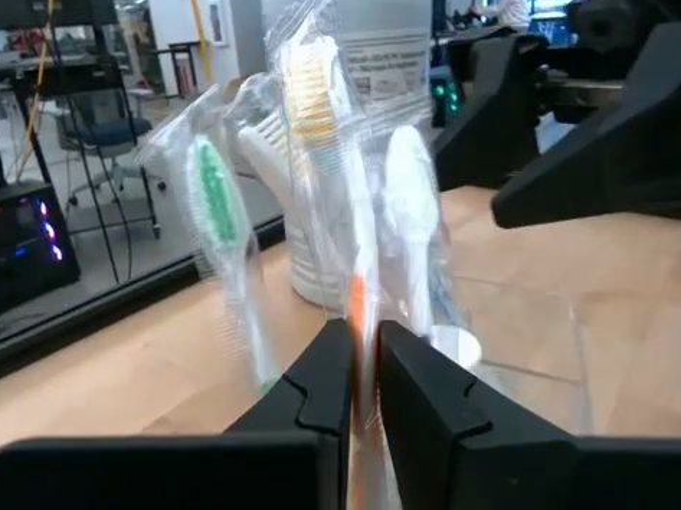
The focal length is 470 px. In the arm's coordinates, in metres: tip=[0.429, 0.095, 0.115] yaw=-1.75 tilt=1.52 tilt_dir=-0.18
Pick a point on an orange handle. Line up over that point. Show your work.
Orange handle: at (357, 311)
Where the gripper would land: (362, 336)
Error right in the image ≈ -0.001 m
Error up in the image ≈ 0.000 m
Image right, in the arm's axes = (cos(yaw), sin(yaw)) = (cos(-1.75), sin(-1.75)) = (-0.178, -0.984)
Image up, in the arm's axes = (-sin(yaw), cos(yaw)) = (0.984, -0.178)
Move = error right × image right + error up × image up = -0.001 × (-0.178, -0.984) + 0.000 × (0.984, -0.178) = (0.000, 0.001) m
New position = tip + move = (0.429, 0.095) + (0.000, 0.001) = (0.429, 0.096) m
Length of the move = √(0.000² + 0.001²) = 0.001 m
Lined up to begin with (within 0.02 m)? 0.001 < 0.02, so yes
